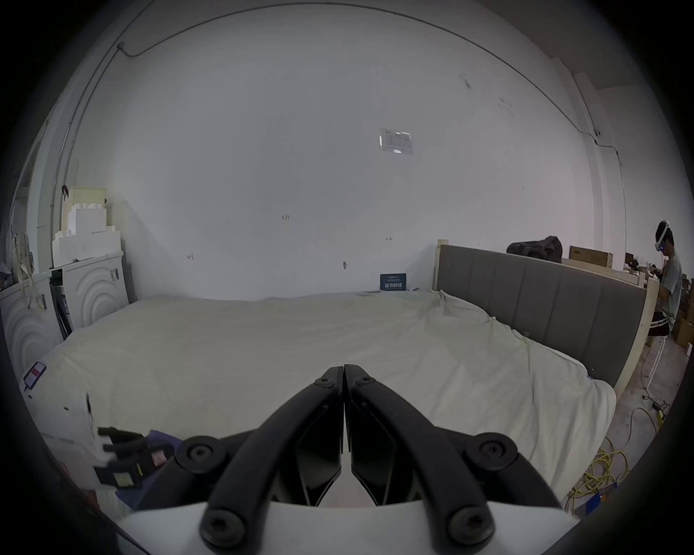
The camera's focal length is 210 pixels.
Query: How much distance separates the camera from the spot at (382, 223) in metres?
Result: The camera is separated from the spot at (382, 223) by 1.20 m.
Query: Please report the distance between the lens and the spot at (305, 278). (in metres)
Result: The spot at (305, 278) has a depth from the camera of 1.19 m.
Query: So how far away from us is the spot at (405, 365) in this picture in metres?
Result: The z-distance from the camera to the spot at (405, 365) is 0.53 m.
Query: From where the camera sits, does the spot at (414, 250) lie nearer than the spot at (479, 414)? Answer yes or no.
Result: No
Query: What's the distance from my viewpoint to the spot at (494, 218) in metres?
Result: The range from the camera to the spot at (494, 218) is 1.33 m.
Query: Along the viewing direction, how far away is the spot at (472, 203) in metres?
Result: The spot at (472, 203) sits 1.27 m from the camera.
